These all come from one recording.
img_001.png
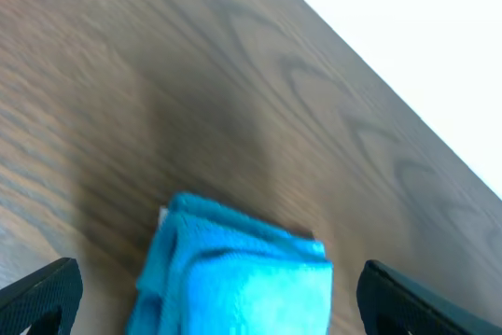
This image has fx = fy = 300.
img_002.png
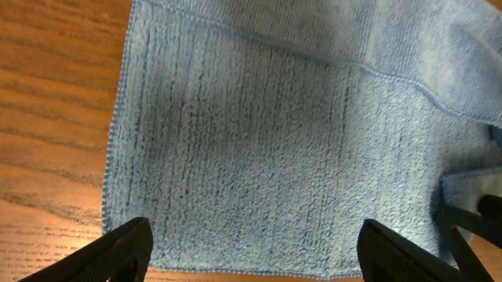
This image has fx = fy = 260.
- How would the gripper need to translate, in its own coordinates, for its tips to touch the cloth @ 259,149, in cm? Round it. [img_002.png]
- I can touch the cloth @ 259,149 with my fingertips by moving 0 cm right, 0 cm up and 6 cm forward.
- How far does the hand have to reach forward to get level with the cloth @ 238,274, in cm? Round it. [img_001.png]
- The gripper's remaining advance to be level with the cloth @ 238,274 is 7 cm.
